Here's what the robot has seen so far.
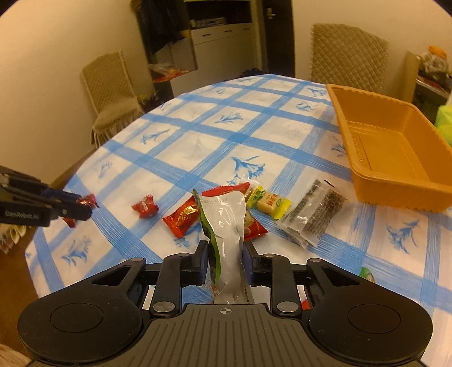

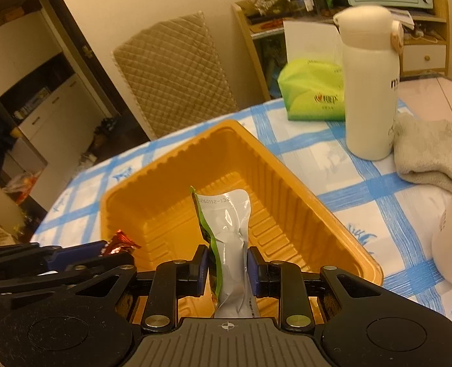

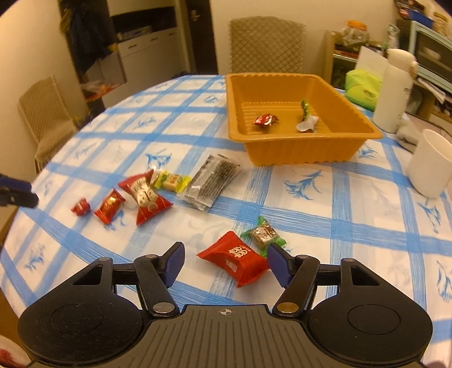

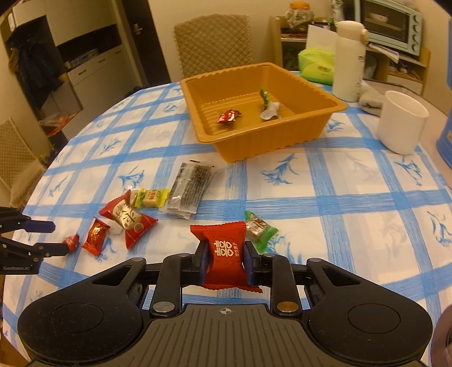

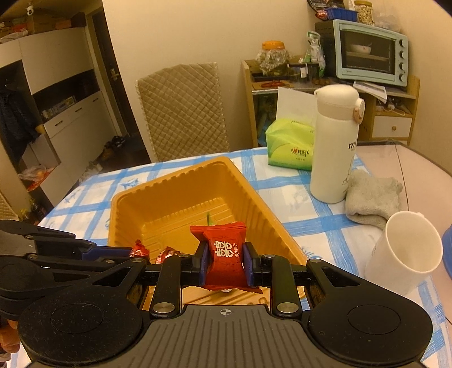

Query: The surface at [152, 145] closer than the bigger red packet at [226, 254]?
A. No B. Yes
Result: A
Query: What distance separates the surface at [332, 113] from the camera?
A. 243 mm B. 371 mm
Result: A
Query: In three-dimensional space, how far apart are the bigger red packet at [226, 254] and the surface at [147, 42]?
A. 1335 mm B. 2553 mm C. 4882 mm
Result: A
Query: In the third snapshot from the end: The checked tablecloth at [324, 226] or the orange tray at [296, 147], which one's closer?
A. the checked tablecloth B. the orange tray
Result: A
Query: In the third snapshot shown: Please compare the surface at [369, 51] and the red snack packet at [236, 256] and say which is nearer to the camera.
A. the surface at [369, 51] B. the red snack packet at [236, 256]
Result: B
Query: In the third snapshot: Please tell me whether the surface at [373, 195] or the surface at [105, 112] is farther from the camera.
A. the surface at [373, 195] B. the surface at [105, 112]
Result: B
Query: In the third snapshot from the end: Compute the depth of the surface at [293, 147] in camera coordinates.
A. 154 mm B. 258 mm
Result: B
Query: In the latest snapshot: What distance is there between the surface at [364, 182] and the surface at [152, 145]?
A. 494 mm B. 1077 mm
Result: B
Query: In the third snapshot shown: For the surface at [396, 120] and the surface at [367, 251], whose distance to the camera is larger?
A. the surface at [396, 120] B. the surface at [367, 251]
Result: A
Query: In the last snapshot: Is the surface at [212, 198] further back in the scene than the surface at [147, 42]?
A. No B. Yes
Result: A
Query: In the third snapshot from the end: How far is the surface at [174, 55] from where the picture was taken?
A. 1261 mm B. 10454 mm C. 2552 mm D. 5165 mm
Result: C
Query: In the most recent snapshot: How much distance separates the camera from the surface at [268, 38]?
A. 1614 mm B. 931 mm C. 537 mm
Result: B
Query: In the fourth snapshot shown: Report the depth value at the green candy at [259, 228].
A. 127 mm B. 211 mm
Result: B
